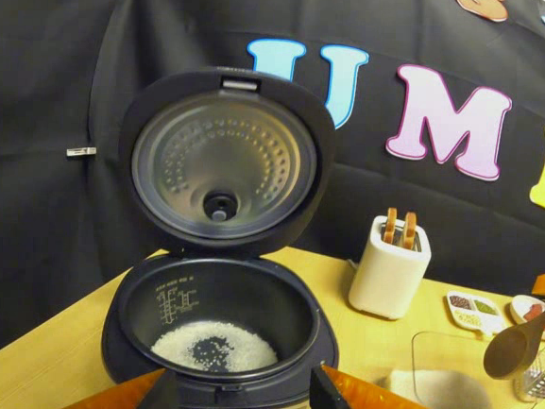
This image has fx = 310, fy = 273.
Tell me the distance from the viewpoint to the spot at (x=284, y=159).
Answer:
13 inches.
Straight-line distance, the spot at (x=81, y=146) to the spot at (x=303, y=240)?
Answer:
32 inches.
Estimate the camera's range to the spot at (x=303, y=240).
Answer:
34 inches.
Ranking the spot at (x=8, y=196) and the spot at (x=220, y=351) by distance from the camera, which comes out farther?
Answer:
The spot at (x=8, y=196).
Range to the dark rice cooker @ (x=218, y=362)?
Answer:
13 inches.
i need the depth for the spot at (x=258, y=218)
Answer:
15 inches.
